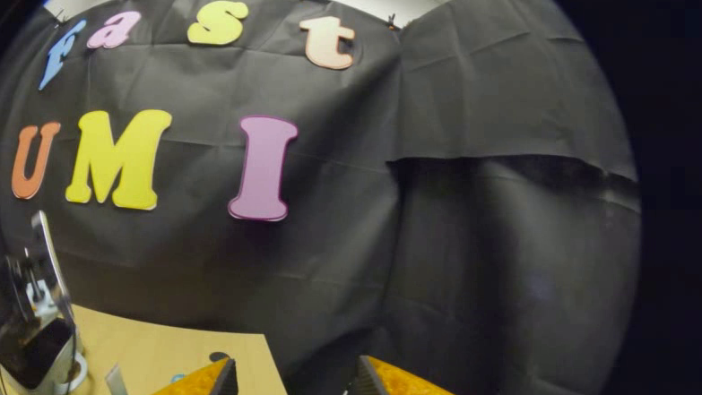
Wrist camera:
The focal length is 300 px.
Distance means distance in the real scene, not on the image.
distance from pixel x=419, y=347 to pixel x=273, y=176: 70.4 cm.
proximity winner pixel x=326, y=81 vs pixel x=273, y=176: Pixel x=273, y=176.
lens-to-pixel x=130, y=122 distance: 60.6 cm.
